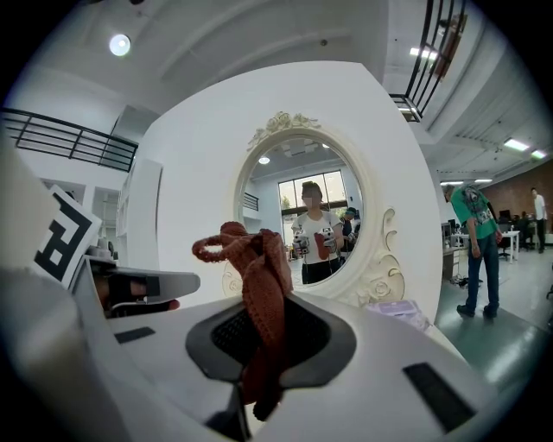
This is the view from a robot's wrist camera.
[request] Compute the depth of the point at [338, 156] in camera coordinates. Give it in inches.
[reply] About 14.0 in.
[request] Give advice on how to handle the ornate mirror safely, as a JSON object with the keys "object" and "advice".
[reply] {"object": "ornate mirror", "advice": "Wipe the glass gently with a soft cloth and avoid knocking the carved frame."}
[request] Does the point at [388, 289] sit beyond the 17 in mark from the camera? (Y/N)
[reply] N.
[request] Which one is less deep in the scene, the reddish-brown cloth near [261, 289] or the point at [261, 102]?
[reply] The reddish-brown cloth near [261, 289] is nearer the lens.
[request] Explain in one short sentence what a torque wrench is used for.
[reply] A torque wrench is used to tighten bolts or nuts to a set torque.
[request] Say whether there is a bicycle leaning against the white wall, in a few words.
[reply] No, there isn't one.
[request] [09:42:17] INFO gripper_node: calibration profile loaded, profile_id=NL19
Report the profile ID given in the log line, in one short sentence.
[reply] The profile ID is NL19.
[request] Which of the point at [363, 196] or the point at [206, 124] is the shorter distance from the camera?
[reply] The point at [363, 196] is the nearer one.
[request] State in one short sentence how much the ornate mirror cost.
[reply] I can't tell the mirror's price from a photo.
